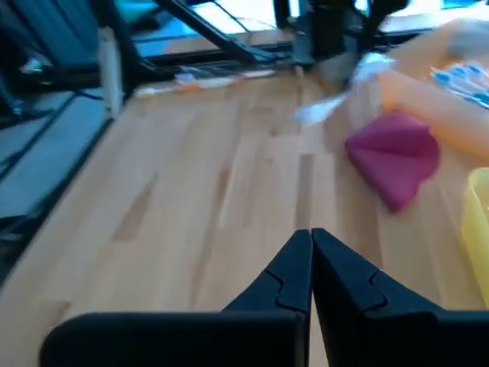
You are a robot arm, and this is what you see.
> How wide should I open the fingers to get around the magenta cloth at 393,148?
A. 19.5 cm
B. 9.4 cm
B.
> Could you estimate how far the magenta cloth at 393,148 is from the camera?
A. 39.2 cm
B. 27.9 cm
A.
